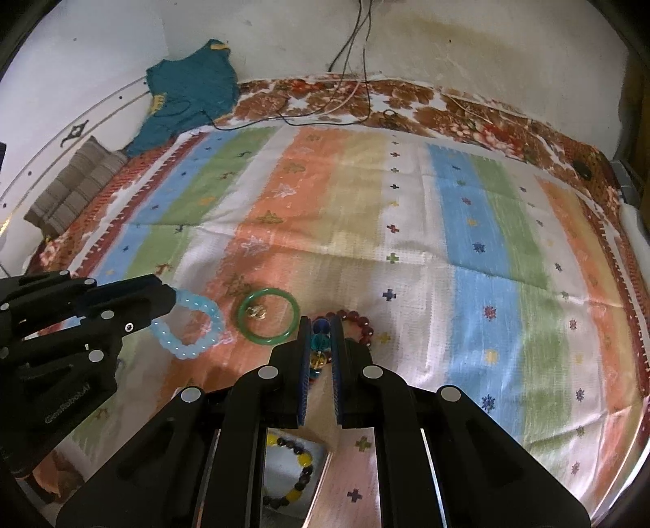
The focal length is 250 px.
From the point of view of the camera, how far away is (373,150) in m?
0.50

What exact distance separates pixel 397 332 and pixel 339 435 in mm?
128

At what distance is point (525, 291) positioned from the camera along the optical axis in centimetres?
28.0

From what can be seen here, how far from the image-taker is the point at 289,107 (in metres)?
0.67

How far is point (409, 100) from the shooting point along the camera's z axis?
25.42 inches

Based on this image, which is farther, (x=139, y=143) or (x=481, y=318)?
(x=139, y=143)

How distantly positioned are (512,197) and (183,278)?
2.094ft

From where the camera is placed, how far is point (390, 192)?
409 mm

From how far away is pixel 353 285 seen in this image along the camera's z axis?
1.001ft

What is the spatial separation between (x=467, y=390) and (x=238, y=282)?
308 millimetres

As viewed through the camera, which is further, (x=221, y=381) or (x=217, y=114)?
(x=217, y=114)

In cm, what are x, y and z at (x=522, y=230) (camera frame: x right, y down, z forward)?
(37.0, -6.6, 35.5)

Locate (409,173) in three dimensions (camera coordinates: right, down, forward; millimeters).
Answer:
(167, -181, 446)

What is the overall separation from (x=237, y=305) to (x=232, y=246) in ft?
0.32

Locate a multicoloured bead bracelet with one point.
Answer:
(320, 345)

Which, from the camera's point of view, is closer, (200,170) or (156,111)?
(200,170)

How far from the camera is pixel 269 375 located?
0.07 meters

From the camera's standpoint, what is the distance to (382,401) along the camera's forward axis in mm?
64
